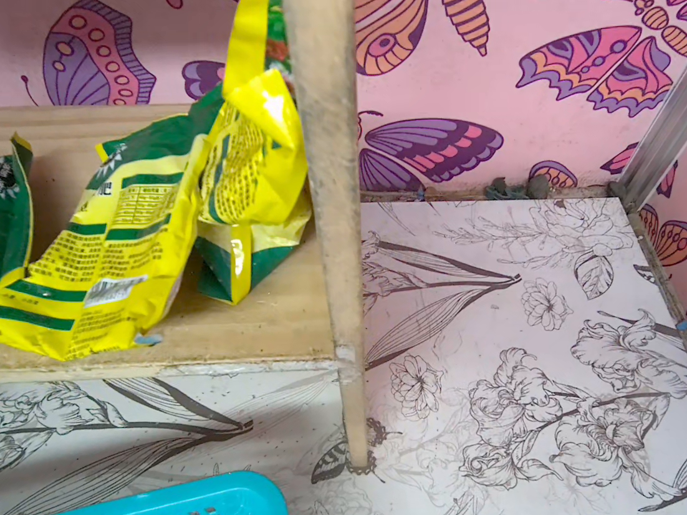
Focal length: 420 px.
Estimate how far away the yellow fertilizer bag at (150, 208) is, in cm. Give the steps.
Actual span ≈ 13.1 cm
Endpoints: (43, 354), (213, 123)
Apparent span = √((213 − 43)² + (354 − 123)²) = 287 px
Depth = focal length × actual span ÷ apparent span = 420 × 13.1 ÷ 287 = 19.2 cm
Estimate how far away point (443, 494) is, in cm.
38.0
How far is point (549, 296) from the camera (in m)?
0.48
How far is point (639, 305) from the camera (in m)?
0.48
